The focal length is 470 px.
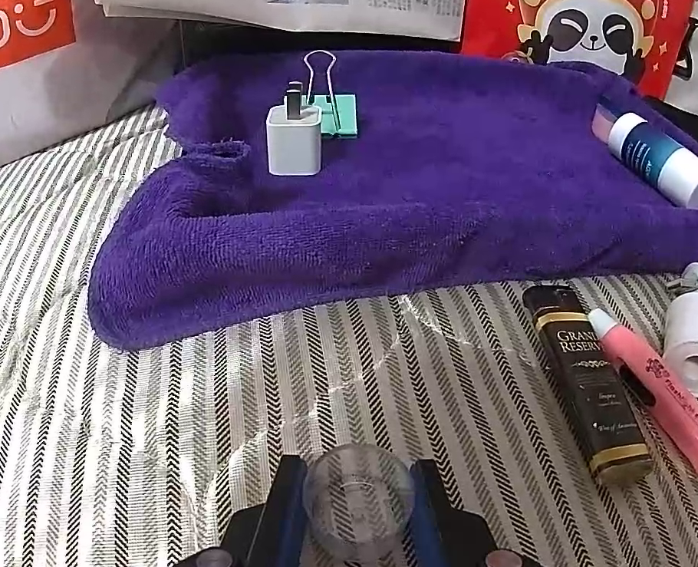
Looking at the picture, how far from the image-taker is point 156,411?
0.441 ft

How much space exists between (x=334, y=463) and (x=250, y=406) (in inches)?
1.31

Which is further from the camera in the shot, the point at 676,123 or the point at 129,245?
the point at 676,123

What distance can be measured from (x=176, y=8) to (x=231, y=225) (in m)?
0.161

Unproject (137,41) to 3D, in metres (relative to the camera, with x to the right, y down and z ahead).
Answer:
(-0.146, -0.175, 0.275)

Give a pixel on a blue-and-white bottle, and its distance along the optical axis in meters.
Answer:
(661, 155), 0.240 meters

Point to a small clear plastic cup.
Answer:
(360, 506)

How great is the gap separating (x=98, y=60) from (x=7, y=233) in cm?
13.0

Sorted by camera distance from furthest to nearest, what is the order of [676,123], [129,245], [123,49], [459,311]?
[676,123] → [123,49] → [459,311] → [129,245]

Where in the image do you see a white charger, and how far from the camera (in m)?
(294, 140), 0.217 m

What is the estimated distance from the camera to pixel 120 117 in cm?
30.6

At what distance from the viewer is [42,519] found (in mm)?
104

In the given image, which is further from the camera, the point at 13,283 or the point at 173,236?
the point at 13,283

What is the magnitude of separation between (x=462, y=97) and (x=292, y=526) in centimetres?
31.1

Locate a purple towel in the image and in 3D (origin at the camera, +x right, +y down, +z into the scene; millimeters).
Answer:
[442,189], at (45, -47, 225)

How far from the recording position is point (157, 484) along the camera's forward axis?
11.7 cm

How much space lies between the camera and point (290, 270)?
15.0 cm

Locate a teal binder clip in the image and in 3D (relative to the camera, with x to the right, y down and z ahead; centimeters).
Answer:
(339, 113), at (-0.6, -9.9, 25.9)

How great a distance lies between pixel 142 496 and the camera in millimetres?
113

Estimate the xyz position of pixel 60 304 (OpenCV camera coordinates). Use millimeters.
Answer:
(-119, 5, 168)

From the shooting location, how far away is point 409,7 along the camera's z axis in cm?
30.5

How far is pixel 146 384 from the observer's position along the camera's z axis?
0.142 m
